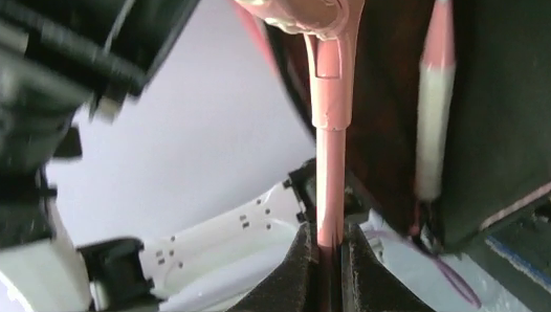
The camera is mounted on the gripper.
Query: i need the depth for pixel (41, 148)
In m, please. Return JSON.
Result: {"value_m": 0.286}
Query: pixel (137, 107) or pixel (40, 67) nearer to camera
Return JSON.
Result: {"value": "pixel (40, 67)"}
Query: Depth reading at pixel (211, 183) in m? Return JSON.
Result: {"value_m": 0.842}
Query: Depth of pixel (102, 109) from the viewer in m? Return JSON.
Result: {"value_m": 0.226}
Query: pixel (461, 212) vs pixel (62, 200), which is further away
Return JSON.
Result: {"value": "pixel (62, 200)"}
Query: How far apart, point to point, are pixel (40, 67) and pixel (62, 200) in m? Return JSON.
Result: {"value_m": 0.639}
